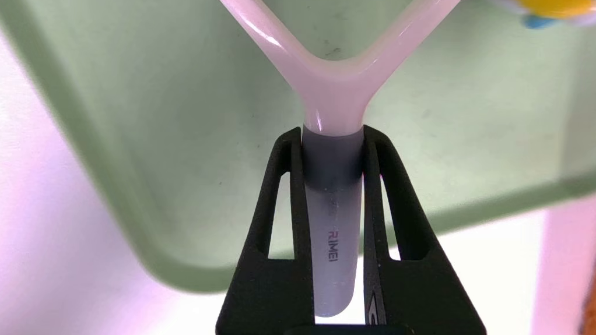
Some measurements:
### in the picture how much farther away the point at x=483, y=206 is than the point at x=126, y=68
61 millimetres

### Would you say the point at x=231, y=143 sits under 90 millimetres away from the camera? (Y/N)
N

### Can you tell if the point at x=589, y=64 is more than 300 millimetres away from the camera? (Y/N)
N

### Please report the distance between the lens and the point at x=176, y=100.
159 millimetres

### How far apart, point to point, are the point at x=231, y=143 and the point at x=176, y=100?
30 millimetres

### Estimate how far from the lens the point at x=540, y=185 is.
211 millimetres

